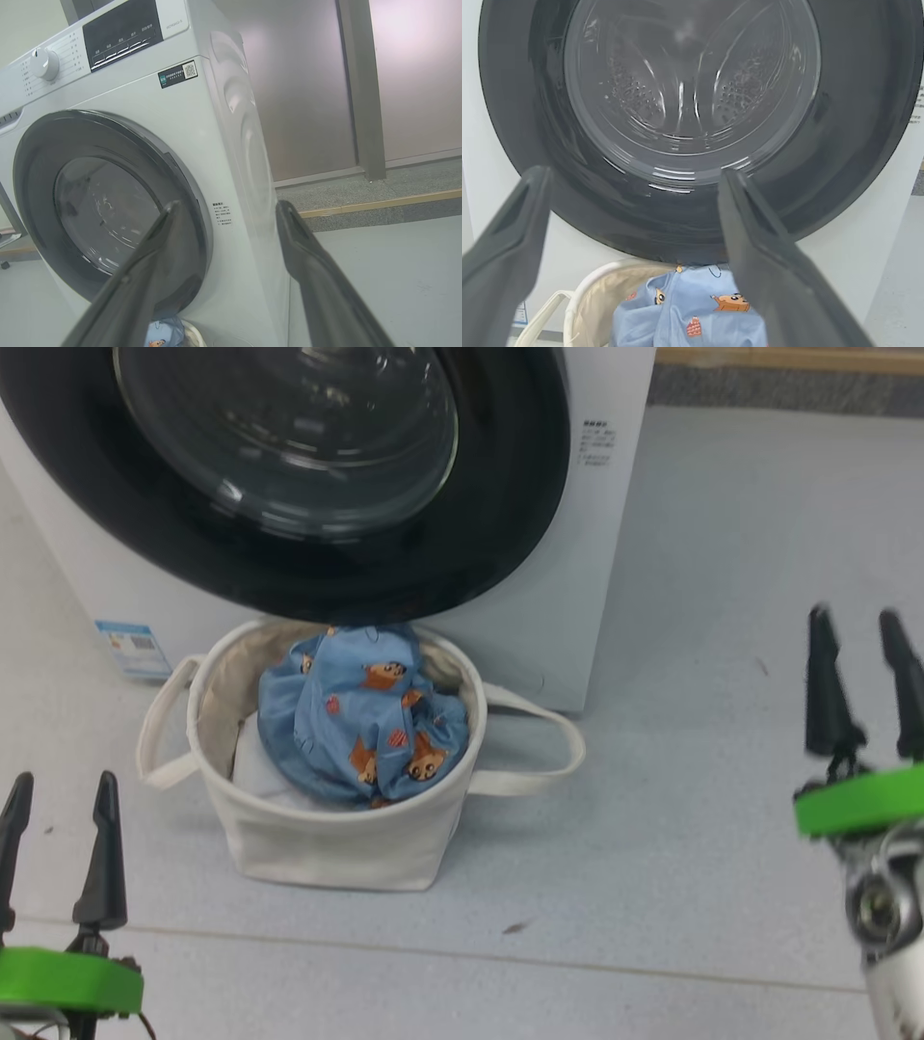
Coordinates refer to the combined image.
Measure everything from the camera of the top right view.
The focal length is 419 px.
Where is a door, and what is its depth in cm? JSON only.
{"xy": [702, 42], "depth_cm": 51.2}
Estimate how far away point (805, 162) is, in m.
0.499
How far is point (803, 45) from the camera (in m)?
0.478
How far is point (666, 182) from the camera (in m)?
0.561
